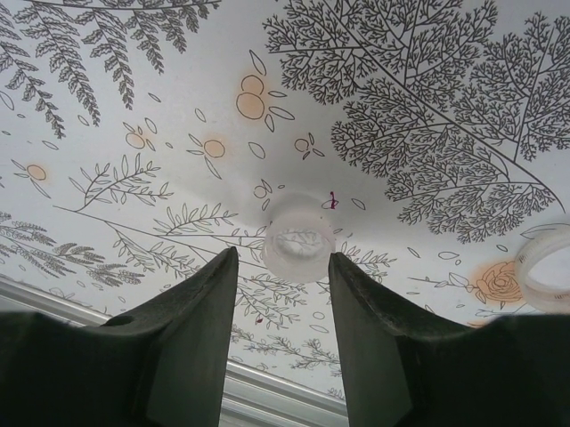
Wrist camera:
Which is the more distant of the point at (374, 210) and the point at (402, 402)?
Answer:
point at (374, 210)
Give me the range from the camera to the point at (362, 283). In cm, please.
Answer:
10.4
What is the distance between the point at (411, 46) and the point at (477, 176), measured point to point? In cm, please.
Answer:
5.7
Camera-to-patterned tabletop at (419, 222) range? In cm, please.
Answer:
15.1
